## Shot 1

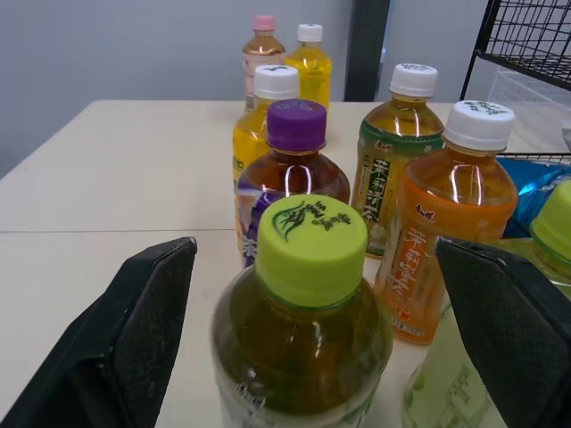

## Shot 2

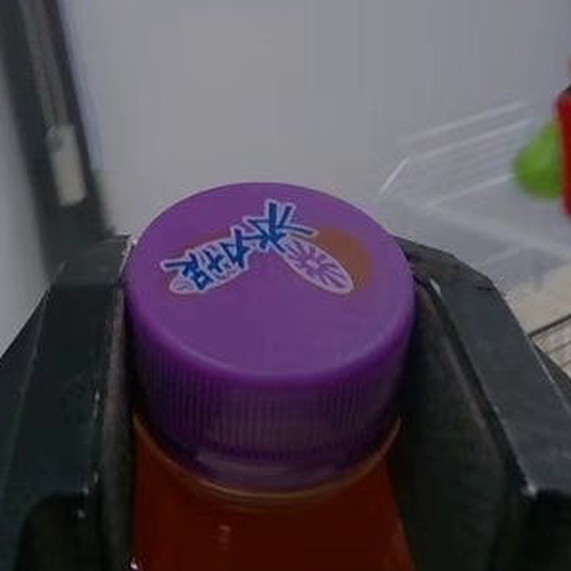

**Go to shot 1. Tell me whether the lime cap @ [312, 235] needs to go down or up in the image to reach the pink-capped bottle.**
up

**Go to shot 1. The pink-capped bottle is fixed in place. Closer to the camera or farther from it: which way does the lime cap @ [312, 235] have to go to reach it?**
farther

